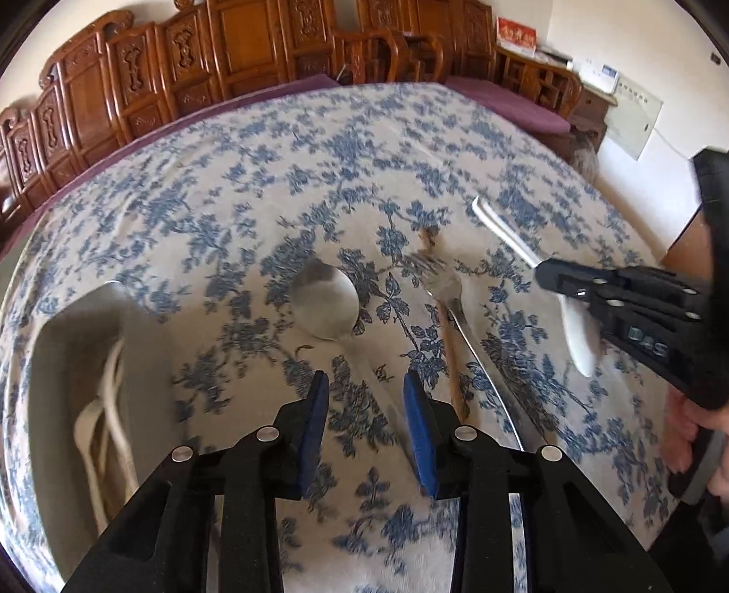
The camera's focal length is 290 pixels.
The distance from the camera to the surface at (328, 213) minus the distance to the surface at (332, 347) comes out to 7cm.
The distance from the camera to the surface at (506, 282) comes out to 20cm.
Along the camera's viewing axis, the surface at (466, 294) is 20cm out.
